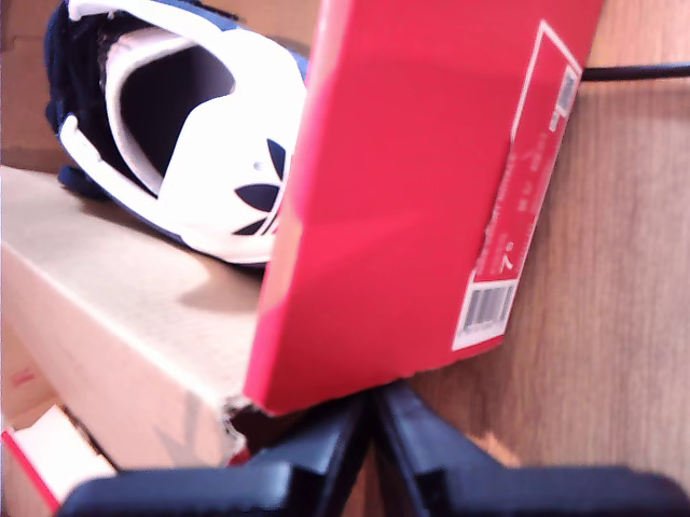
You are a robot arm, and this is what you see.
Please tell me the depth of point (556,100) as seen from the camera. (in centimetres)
I'd say 13.3 centimetres.
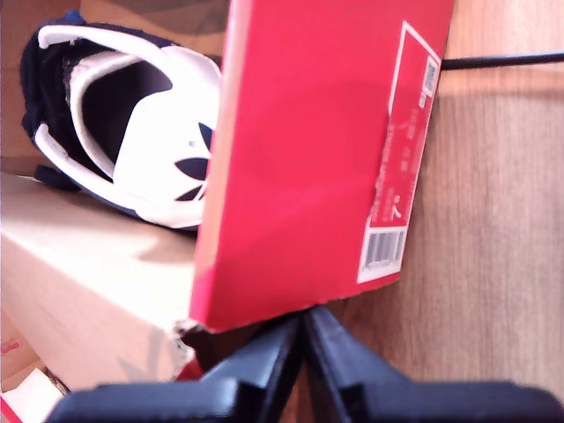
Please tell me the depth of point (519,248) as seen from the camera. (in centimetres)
I'd say 15.0 centimetres.
